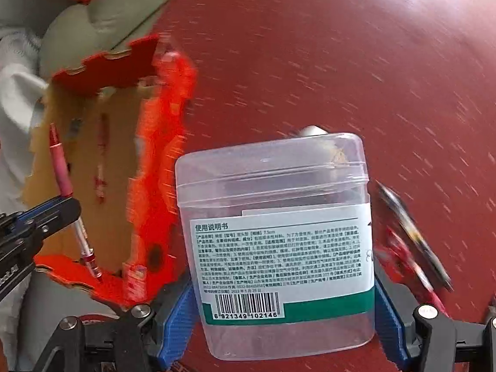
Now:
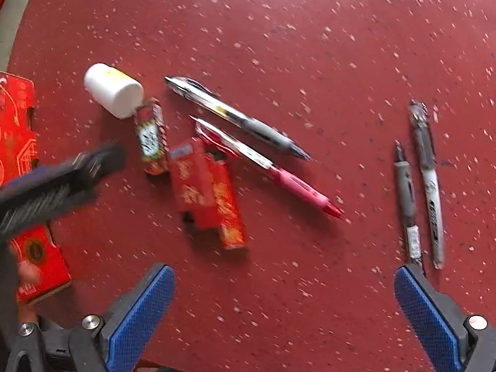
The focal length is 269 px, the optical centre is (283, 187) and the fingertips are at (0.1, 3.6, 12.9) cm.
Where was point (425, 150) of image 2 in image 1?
out of view
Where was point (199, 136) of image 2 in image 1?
[390, 246]
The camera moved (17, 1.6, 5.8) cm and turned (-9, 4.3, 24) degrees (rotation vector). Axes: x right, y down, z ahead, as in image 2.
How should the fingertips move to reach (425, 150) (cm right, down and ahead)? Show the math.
Same point in image 1: out of view, so can't triangulate
Depth by eye ~ 18.9 cm
Right of the camera ~ 11.1 cm
Down from the camera ~ -2.9 cm
From the fingertips = (right, down, depth) - fingertips = (11.1, -2.9, 18.9) - (0.1, 3.6, 12.9) = (11.0, -6.5, 6.0) cm
Between the fingers? no
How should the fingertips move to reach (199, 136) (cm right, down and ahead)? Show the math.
Same point in image 1: (390, 246)
Lens distortion: too large to triangulate
Depth by eye ~ 21.3 cm
Right of the camera ~ -7.0 cm
Down from the camera ~ -4.3 cm
From the fingertips = (right, down, depth) - fingertips = (-7.0, -4.3, 21.3) - (0.1, 3.6, 12.9) = (-7.1, -7.9, 8.4) cm
Between the fingers? no
